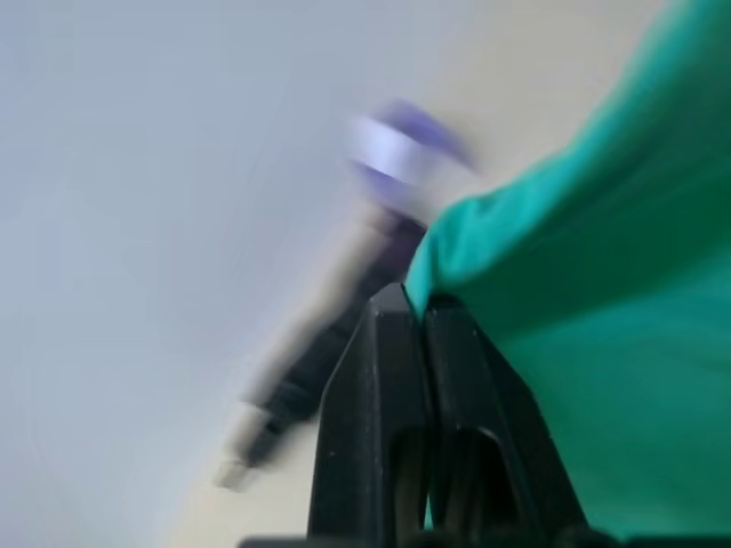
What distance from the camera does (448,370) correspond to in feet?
0.22

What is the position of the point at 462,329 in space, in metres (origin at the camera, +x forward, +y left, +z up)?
(0.075, -0.016, -0.008)

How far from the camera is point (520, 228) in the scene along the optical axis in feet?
0.28

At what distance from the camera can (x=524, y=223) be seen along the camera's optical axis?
0.09 meters

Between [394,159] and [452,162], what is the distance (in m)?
0.06

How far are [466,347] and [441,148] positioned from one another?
42.0 centimetres

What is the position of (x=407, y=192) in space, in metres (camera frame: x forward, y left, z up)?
(0.454, -0.042, 0.088)

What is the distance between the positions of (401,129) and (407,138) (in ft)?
0.10

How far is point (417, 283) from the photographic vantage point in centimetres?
8.7

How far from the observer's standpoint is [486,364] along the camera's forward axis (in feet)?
0.23

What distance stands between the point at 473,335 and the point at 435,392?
0.01m

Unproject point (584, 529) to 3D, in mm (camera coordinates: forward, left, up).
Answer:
(56, -27, -31)

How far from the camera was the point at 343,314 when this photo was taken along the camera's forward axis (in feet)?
1.46

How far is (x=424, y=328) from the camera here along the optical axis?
0.251 ft

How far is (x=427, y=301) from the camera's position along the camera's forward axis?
0.269 feet

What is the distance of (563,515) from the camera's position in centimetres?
5.8
